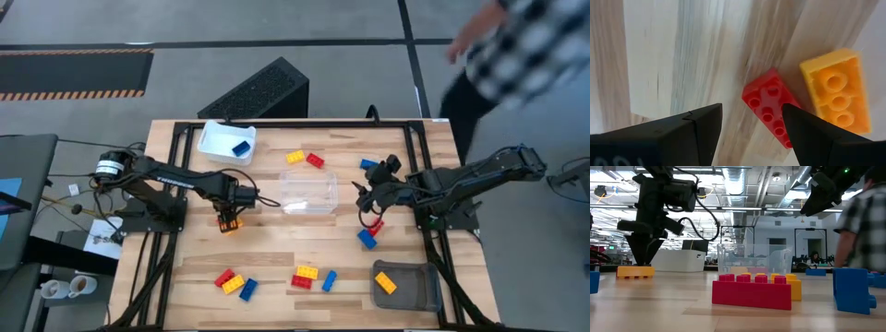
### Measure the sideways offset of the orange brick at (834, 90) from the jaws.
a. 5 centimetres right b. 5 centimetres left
a

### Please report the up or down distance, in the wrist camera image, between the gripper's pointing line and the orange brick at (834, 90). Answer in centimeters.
2 centimetres up

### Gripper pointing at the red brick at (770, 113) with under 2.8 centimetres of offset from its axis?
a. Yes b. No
a

